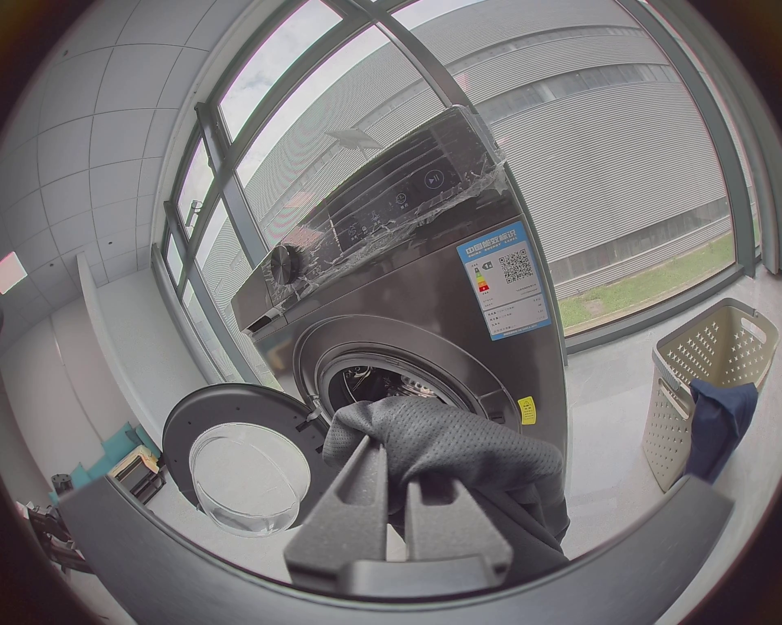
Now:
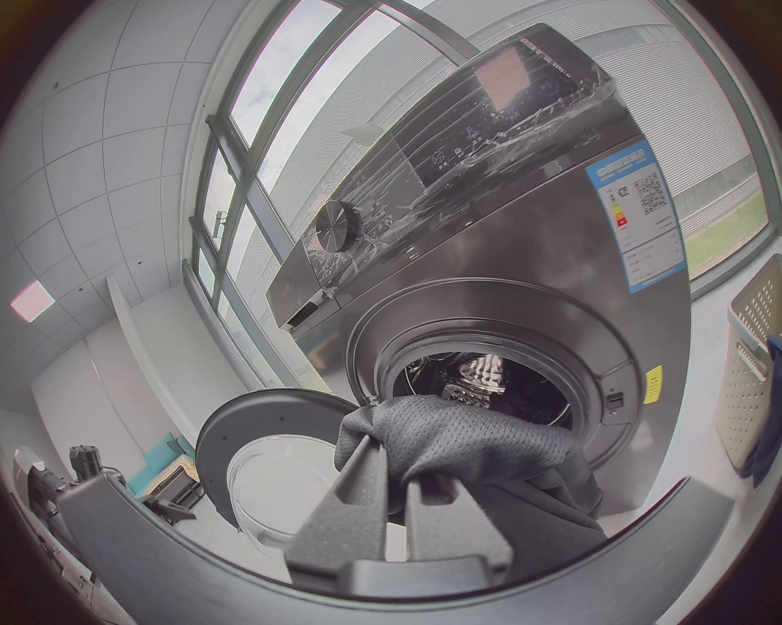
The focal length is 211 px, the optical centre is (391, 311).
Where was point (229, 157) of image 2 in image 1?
[211, 148]
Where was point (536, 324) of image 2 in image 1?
[423, 354]
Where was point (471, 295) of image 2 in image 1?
[379, 327]
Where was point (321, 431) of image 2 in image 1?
[271, 422]
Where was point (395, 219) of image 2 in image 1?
[323, 269]
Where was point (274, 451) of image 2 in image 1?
[230, 436]
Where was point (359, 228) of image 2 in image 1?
[300, 270]
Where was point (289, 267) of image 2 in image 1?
[251, 283]
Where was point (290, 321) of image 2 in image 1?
[249, 327]
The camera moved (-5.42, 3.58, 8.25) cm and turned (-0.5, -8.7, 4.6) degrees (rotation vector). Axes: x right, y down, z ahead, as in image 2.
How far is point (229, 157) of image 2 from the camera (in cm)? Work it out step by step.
In image 1: (211, 148)
Lens distortion: too large to triangulate
Depth by eye ~ 120.8 cm
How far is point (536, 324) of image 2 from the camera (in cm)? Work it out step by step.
In image 1: (423, 354)
Lens distortion: too large to triangulate
Depth by eye ~ 18.2 cm
